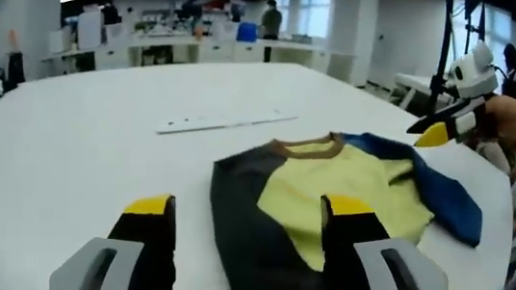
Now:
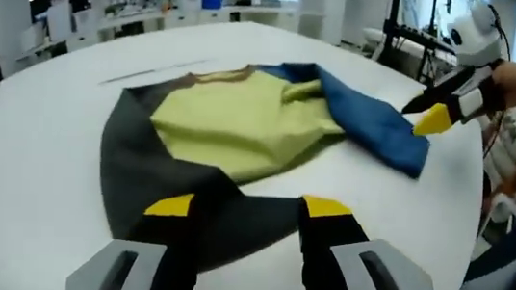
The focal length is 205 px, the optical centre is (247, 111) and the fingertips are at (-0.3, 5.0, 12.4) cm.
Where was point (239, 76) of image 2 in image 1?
[330, 150]
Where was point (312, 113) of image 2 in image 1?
[410, 199]
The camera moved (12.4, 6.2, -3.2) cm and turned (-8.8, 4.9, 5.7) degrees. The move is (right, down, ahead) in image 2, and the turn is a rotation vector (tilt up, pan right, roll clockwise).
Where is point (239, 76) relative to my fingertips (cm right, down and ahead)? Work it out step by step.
In image 1: (330, 150)
Lens distortion: too large to triangulate
Estimated depth ≈ 35.2 cm
Right of the camera = (x − centre x) × depth / focal length = (239 − 247) × 35.2 / 205 = -1.4 cm
Down from the camera = (y − centre y) × depth / focal length = (76 − 111) × 35.2 / 205 = -6.0 cm
Offset = (right, down, depth) − fingertips = (-1.4, -6.0, 35.2) − (-0.3, 5.0, 12.4) = (-1.1, -11.0, 22.8) cm
Between the fingers? no
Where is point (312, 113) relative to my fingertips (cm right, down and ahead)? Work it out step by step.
In image 1: (410, 199)
Lens distortion: too large to triangulate
Estimated depth ≈ 25.3 cm
Right of the camera ≈ 8.3 cm
Down from the camera ≈ 0.2 cm
Offset = (right, down, depth) − fingertips = (8.3, 0.2, 25.3) − (-0.3, 5.0, 12.4) = (8.6, -4.8, 12.9) cm
Between the fingers? no
